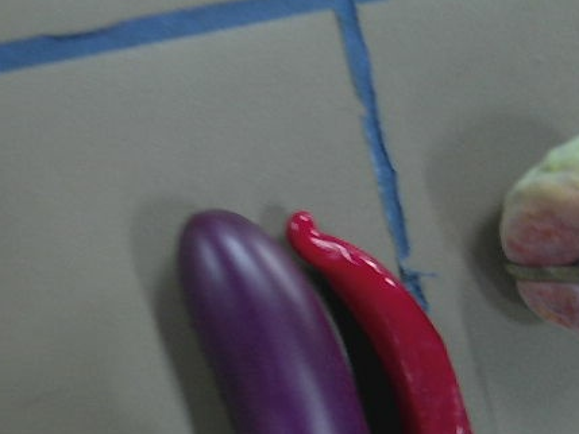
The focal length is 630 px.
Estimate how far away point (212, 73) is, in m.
0.23
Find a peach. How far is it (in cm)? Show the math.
Location: (575, 235)
Endpoints: (568, 142), (568, 328)
Size in the image = 328 - 142 = 186 px
Actual size ≈ 6.8 cm
Depth = focal length * actual size / size in the image = 630 * 6.8 / 186 = 23.0 cm
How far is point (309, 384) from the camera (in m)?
0.20
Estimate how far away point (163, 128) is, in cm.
22.2
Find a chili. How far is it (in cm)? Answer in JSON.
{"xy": [429, 422], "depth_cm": 21.9}
